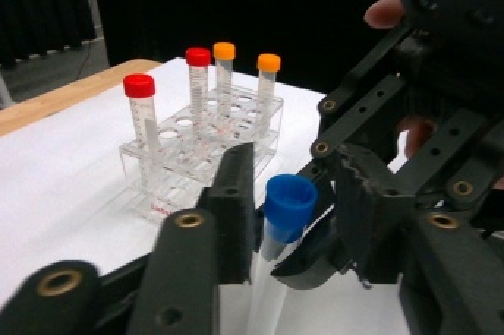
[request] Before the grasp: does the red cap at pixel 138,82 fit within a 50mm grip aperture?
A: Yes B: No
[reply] A
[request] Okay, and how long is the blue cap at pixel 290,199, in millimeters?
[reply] 23mm
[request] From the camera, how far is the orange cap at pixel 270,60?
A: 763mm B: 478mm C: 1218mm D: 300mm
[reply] D
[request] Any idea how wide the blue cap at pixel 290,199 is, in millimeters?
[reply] 15mm
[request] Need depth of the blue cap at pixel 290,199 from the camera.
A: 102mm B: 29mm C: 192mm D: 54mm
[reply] A
